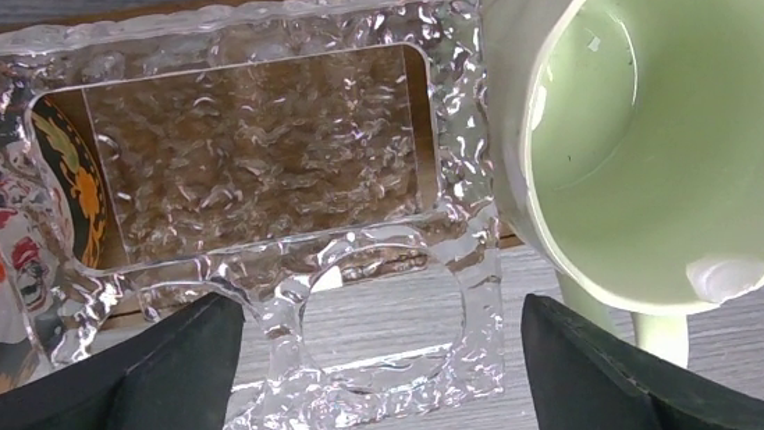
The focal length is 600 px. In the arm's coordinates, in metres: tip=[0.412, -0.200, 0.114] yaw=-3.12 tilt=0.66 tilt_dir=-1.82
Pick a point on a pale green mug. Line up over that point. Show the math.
Pale green mug: pixel (682, 35)
Where the gripper would land: (332, 222)
Error right in the image ≈ 0.097 m
Error up in the image ≈ 0.068 m
Image right, in the arm's axes = (cos(yaw), sin(yaw)) = (cos(-3.12), sin(-3.12)) = (-1.000, -0.022)
Image up, in the arm's axes = (-sin(yaw), cos(yaw)) = (0.022, -1.000)
Move = error right × image right + error up × image up = 0.097 × (-1.000, -0.022) + 0.068 × (0.022, -1.000) = (-0.096, -0.070) m
New position = tip + move = (0.412, -0.200) + (-0.096, -0.070) = (0.316, -0.270) m
Distance to move = √((-0.096)² + (-0.070)²) = 0.119 m
Lined up to begin with (within 0.02 m)? 0.119 ≥ 0.02, so no
